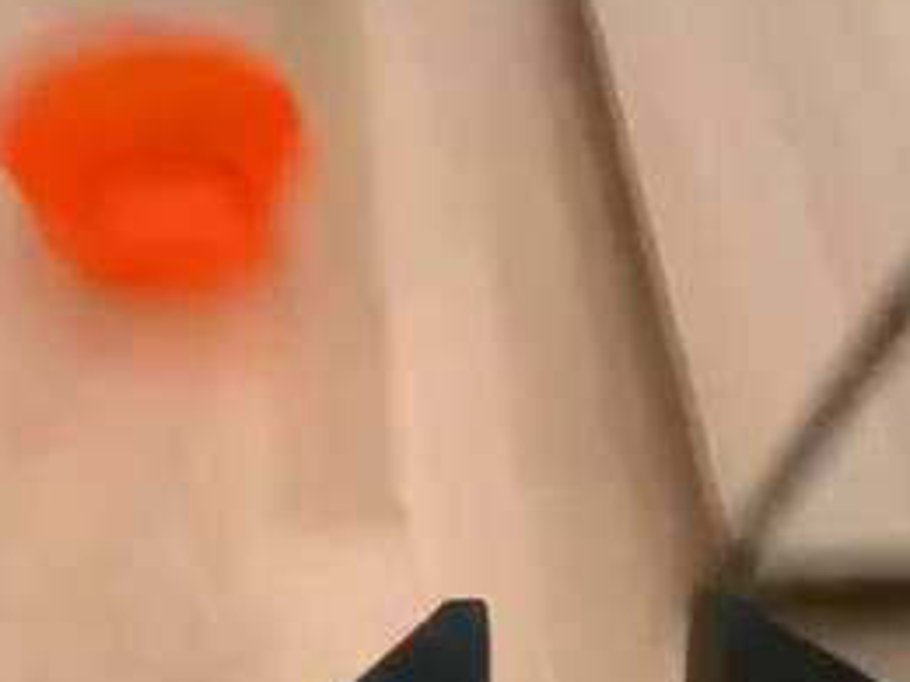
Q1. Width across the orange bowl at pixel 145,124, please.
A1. 10.9 cm.

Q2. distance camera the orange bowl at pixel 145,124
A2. 45.2 cm.

